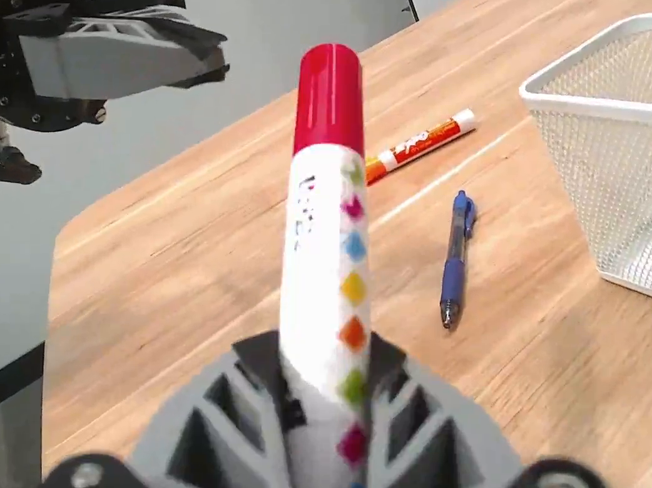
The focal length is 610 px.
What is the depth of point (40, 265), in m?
1.981
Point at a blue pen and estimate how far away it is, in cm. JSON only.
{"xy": [460, 231], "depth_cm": 38.5}
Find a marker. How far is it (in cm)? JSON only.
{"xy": [327, 223], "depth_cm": 12.3}
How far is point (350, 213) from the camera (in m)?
0.126
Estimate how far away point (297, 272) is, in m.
0.118
